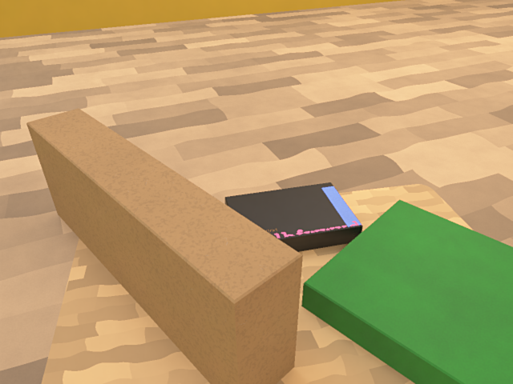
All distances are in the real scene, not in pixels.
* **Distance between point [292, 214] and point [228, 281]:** 15 cm
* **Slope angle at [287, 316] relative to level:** 90°
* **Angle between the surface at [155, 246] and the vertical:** 0°
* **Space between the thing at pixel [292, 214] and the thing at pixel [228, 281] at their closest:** 3 cm
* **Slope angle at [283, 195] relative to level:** 0°
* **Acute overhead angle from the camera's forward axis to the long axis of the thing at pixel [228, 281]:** 43°
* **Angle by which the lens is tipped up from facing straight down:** 56°
